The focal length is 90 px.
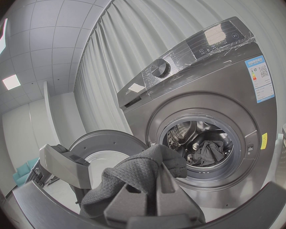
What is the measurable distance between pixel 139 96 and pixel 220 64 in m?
0.315

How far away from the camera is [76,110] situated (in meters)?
3.458

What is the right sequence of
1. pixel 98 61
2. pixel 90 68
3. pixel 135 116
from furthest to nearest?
1. pixel 90 68
2. pixel 98 61
3. pixel 135 116

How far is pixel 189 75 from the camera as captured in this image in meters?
0.212

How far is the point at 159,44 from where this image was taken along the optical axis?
2.407 feet

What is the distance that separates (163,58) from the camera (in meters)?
0.250

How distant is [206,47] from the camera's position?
15.5cm

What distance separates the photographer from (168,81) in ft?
0.850

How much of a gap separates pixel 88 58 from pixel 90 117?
165.9cm

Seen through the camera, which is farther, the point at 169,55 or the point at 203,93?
the point at 169,55

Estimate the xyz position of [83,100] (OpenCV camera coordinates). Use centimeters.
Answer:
(-201.9, -45.3, 262.0)

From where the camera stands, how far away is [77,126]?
3265mm

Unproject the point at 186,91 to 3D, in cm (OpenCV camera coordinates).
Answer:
(12.9, -6.9, 23.6)

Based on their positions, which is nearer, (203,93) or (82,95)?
(203,93)

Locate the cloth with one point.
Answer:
[132,175]

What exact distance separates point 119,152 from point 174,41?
96.9cm

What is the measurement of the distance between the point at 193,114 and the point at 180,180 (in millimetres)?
372

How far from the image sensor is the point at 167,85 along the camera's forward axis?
26.6cm
